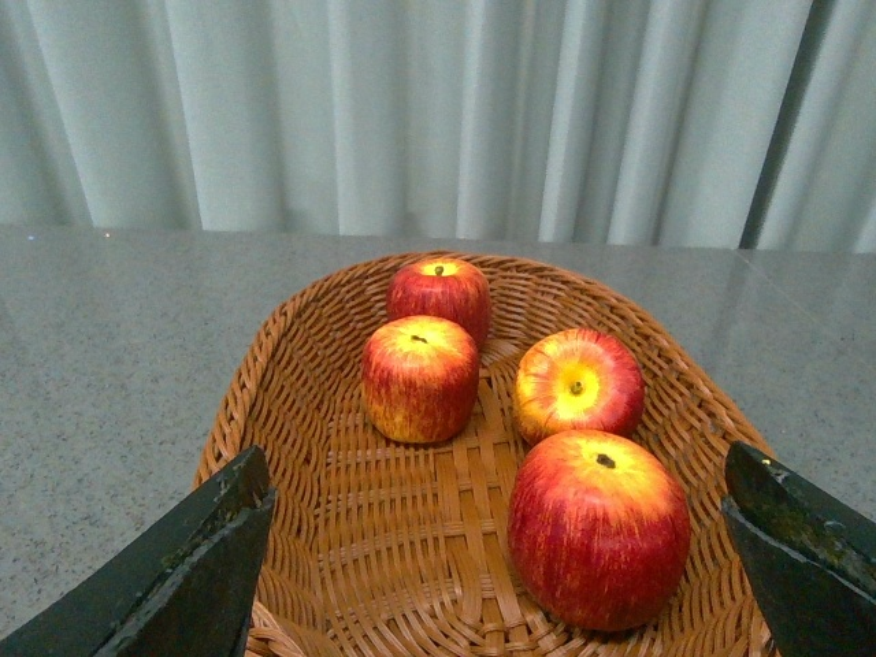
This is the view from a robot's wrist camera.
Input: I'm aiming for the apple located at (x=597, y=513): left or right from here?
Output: right
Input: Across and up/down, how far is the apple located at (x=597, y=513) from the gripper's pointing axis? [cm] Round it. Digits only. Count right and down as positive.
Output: 5, 8
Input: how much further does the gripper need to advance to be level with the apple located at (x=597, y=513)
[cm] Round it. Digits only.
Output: 6
